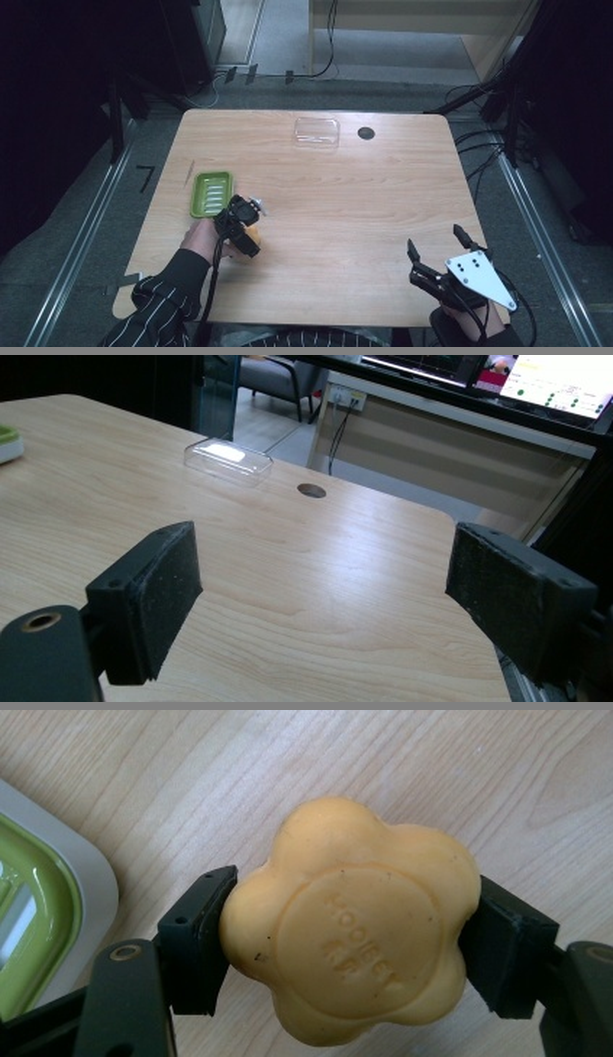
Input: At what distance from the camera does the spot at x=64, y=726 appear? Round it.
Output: Around 12 cm
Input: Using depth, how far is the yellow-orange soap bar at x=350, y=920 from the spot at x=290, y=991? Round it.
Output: Around 2 cm
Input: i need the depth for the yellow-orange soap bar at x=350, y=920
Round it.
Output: Around 7 cm
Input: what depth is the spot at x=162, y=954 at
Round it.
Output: Around 7 cm
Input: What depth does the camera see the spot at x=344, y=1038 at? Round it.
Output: Around 8 cm
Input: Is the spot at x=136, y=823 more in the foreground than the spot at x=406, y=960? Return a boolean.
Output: False
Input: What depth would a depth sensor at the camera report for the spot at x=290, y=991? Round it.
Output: Around 7 cm
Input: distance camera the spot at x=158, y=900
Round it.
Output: Around 13 cm
